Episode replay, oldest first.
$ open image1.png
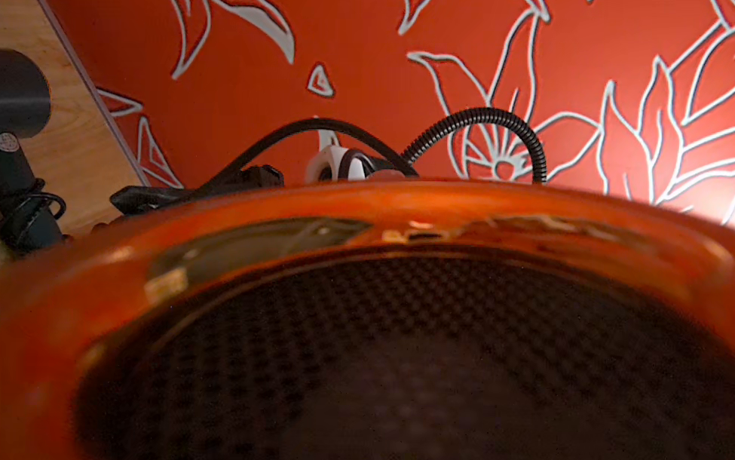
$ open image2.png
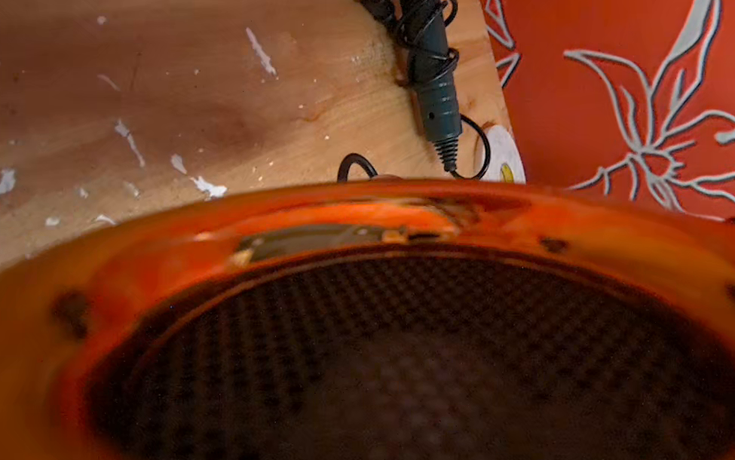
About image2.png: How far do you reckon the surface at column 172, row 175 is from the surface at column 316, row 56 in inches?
Somewhere around 6 in.
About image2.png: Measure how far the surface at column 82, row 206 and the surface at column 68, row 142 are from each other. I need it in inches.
That's roughly 1 in.
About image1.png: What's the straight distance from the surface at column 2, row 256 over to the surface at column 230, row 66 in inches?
approx 14 in
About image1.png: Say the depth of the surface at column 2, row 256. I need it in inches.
The surface at column 2, row 256 sits about 19 in away.
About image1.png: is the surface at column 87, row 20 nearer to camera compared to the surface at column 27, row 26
No.
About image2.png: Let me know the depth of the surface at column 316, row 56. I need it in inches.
Around 14 in.
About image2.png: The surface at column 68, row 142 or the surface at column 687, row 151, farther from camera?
The surface at column 687, row 151 is deeper.
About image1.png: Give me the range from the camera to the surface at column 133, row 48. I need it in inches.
I'd estimate 29 in.
